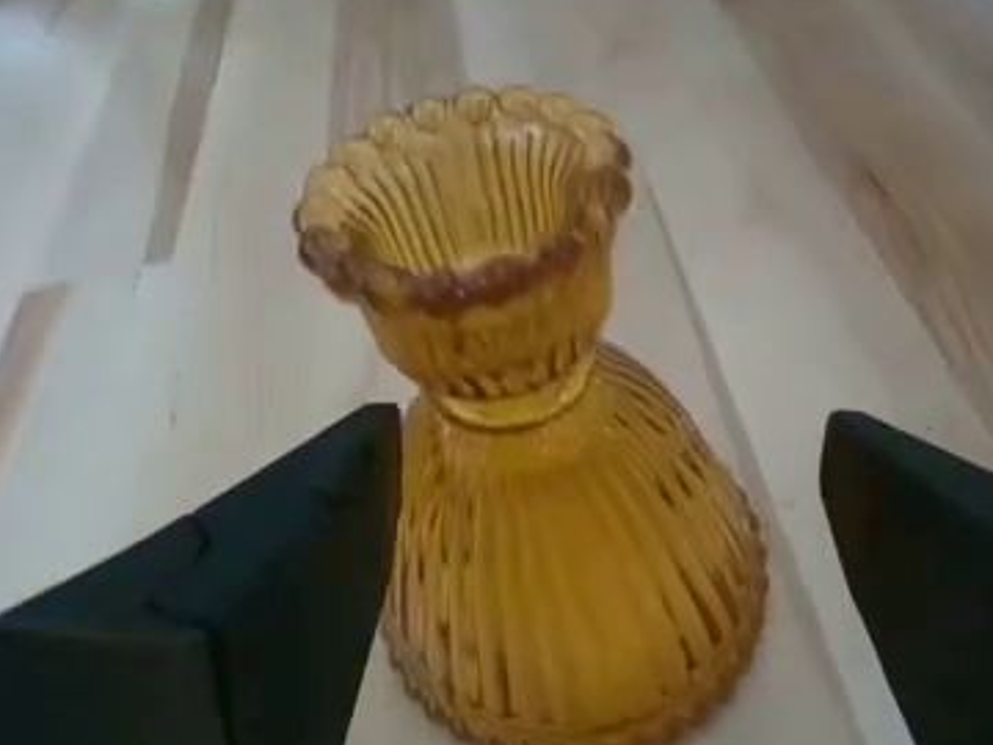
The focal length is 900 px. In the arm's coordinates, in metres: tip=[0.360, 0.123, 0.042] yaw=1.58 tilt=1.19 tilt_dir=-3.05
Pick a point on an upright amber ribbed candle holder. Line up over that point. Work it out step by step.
Upright amber ribbed candle holder: at (525, 453)
Going straight down, the gripper lands at: (642, 555)
Error right in the picture ~ -0.014 m
Error up in the picture ~ 0.008 m
Picture right, in the arm's axes = (cos(yaw), sin(yaw)) = (cos(1.58), sin(1.58)) = (-0.009, 1.000)
Picture up, in the arm's axes = (-sin(yaw), cos(yaw)) = (-1.000, -0.009)
Move = error right * picture right + error up * picture up = -0.014 * (-0.009, 1.000) + 0.008 * (-1.000, -0.009) = (-0.008, -0.014) m
Target = tip + move = (0.360, 0.123) + (-0.008, -0.014) = (0.352, 0.109) m
Distance to move = sqrt((-0.008)**2 + (-0.014)**2) = 0.016 m
Already lined up (within 0.02 m)? 0.016 < 0.02, so yes
